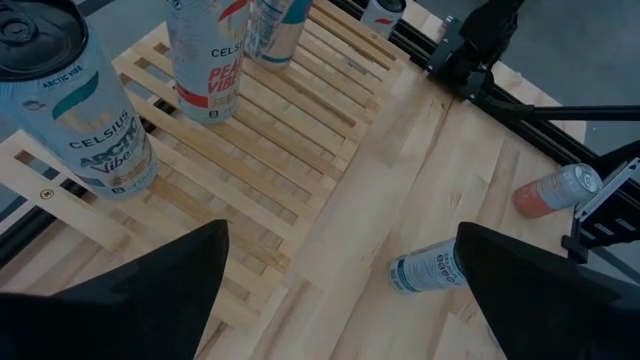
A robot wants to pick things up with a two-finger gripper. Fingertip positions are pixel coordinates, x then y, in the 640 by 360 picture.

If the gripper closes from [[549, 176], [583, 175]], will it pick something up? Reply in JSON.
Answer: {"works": true}

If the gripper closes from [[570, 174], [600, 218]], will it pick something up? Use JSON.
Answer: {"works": false, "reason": "finger_hits_object"}

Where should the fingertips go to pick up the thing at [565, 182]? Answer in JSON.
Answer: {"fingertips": [[557, 163], [584, 208]]}

